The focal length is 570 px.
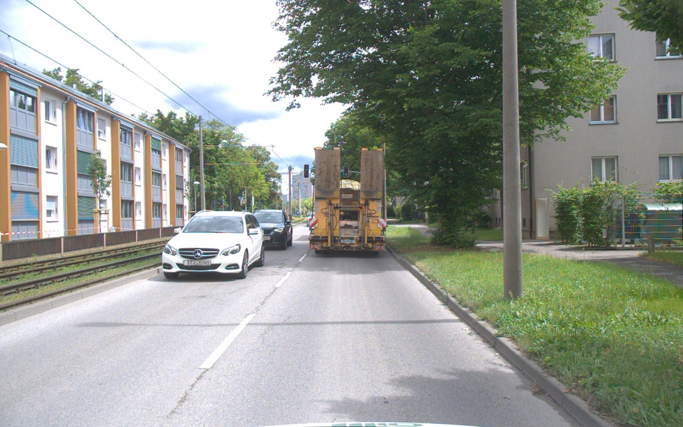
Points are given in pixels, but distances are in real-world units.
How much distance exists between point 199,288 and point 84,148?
28.2 meters

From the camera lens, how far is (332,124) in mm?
70842

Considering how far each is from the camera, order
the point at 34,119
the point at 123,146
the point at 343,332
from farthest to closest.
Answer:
the point at 123,146 → the point at 34,119 → the point at 343,332

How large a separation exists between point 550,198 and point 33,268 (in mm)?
20280

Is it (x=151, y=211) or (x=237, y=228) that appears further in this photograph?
(x=151, y=211)

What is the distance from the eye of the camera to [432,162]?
65.4 feet

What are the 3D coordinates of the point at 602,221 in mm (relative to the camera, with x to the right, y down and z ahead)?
(8627, 383, 19422)

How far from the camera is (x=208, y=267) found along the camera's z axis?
492 inches

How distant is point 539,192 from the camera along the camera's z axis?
25.8m

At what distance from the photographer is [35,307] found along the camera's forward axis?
8520 mm

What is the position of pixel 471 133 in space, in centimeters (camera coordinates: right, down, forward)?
(414, -241, 1914)

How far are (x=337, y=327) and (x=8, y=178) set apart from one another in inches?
1014

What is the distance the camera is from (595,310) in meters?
7.13

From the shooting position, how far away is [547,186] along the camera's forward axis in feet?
84.5

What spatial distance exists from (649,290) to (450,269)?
14.9 feet

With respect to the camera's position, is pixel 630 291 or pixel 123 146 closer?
pixel 630 291

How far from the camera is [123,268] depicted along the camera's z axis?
1743 cm

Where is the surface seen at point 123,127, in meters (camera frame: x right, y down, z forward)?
(-16.35, -5.77, 41.94)

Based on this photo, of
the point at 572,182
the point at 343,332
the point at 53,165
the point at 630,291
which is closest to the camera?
the point at 343,332

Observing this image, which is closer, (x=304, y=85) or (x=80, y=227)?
(x=304, y=85)

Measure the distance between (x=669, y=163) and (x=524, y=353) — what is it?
2345cm

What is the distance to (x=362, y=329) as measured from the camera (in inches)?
301

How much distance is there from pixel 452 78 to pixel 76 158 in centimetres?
2517
